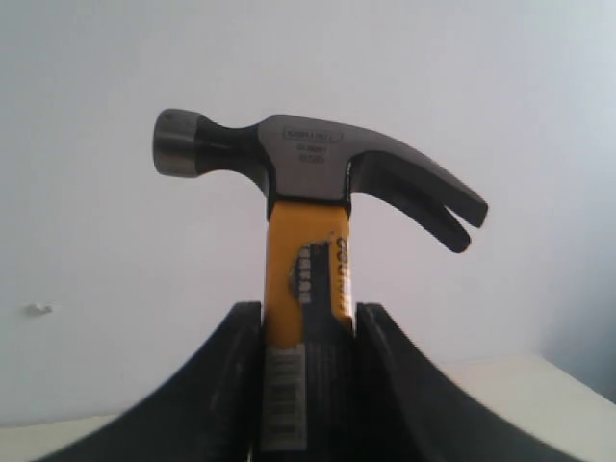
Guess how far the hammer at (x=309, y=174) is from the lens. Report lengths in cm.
11.9 cm

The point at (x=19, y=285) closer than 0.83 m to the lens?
Yep

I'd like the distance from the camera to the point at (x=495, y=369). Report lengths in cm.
80.0 cm

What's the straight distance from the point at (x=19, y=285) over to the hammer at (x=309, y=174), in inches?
16.4 in

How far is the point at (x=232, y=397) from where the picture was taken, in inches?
3.0 in

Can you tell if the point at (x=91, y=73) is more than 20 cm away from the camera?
Yep

